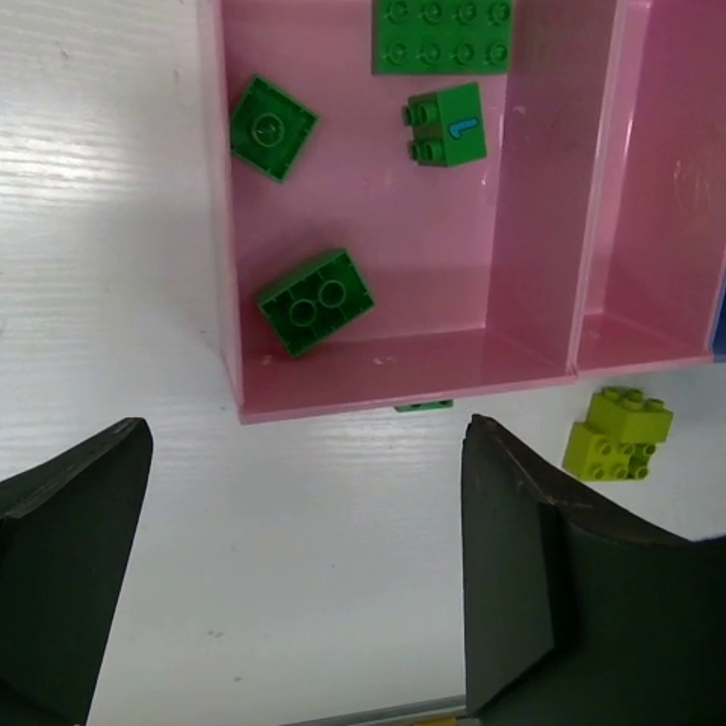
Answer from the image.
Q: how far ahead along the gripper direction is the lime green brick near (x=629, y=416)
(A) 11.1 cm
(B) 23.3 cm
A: (A) 11.1 cm
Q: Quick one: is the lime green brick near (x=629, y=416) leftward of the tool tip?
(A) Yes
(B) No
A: (B) No
